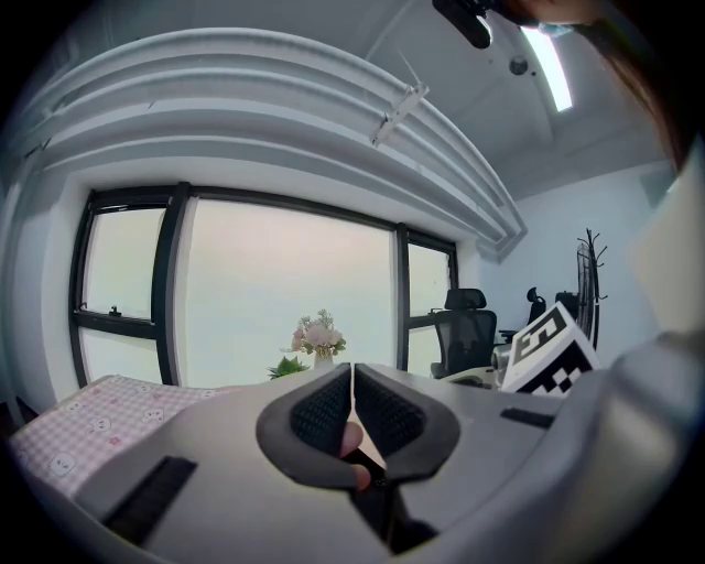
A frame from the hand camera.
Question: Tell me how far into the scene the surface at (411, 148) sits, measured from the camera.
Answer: roughly 808 mm

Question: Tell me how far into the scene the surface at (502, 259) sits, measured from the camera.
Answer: roughly 2022 mm

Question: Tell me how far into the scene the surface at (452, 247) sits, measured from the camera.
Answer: roughly 1780 mm

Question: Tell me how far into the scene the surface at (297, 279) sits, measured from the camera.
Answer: roughly 1073 mm

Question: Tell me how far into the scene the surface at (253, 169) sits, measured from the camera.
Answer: roughly 721 mm

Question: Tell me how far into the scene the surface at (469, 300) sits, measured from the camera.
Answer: roughly 1185 mm

